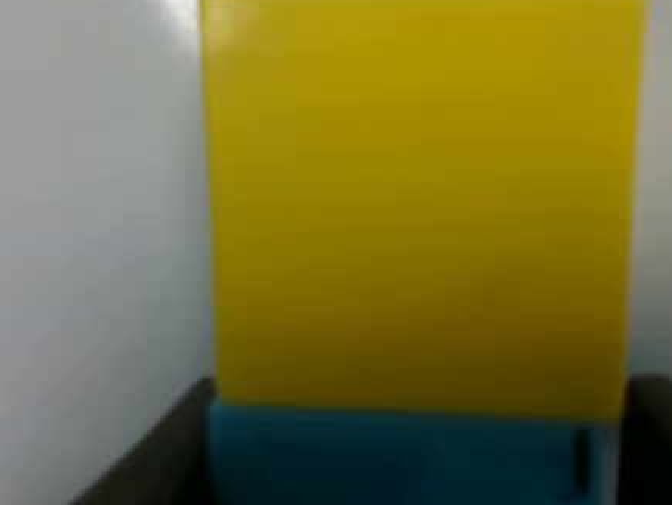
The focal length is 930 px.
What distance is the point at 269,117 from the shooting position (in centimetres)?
9.6

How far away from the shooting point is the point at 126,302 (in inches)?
5.36

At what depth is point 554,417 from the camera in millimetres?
99

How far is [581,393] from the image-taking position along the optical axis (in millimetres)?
99

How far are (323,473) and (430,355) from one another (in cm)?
1.7

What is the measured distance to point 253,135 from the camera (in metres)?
0.097

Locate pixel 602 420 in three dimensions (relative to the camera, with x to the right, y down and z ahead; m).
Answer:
(0.029, 0.018, 0.100)

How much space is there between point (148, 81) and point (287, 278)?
0.045 meters

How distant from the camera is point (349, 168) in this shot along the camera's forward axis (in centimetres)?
9.6

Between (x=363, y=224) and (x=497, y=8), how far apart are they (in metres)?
0.026

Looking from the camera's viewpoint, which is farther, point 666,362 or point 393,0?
point 666,362

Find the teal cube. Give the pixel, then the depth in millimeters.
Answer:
(396, 477), 100 millimeters

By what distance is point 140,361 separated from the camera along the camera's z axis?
137 millimetres

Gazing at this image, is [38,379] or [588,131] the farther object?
[38,379]

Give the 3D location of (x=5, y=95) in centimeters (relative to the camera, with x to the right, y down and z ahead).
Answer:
(-4.6, -2.2, 13.3)

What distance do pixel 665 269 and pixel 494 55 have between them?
0.050 meters

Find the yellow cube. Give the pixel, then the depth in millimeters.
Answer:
(419, 199), 96 millimeters

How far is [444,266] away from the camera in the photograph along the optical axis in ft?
0.320
